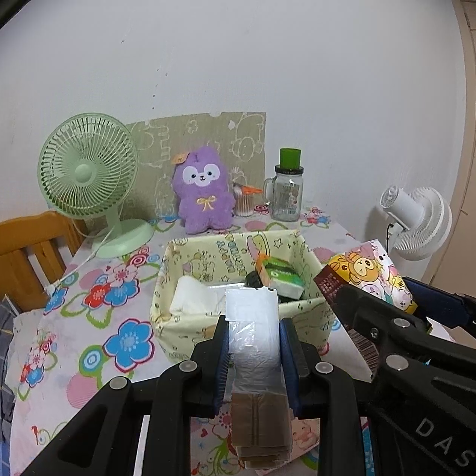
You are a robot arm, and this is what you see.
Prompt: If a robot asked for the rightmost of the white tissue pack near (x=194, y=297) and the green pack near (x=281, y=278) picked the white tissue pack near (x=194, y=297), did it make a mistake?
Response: Yes

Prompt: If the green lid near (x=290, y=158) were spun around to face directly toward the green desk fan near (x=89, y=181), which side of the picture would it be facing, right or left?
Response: Left

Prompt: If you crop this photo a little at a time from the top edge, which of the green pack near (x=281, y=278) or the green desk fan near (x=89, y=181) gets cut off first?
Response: The green desk fan

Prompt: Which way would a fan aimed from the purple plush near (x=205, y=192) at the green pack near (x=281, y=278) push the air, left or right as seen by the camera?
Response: Right

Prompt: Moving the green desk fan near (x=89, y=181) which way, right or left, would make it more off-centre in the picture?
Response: Left

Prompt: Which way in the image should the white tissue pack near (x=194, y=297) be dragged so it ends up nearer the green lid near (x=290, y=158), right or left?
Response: Right

